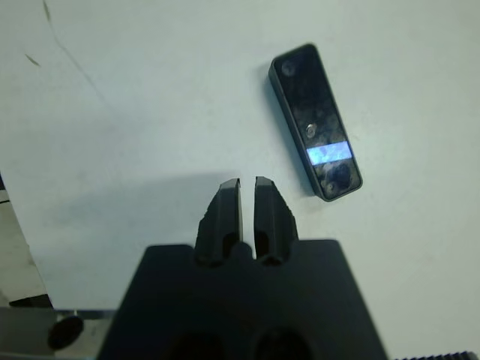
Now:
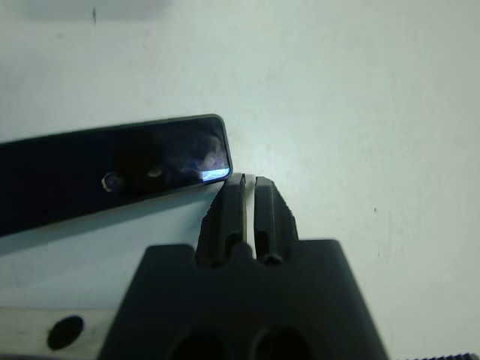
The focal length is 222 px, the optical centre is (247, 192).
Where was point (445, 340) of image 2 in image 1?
out of view
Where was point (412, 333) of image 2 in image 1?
out of view
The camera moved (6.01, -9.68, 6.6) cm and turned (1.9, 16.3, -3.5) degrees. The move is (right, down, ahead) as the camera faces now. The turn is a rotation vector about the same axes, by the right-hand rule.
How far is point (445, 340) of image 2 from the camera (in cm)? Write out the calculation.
Match in image 1: out of view, so can't triangulate
Depth ~ 19.0 cm
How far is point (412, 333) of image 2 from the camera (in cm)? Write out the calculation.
Match in image 1: out of view, so can't triangulate
Depth ~ 17.4 cm
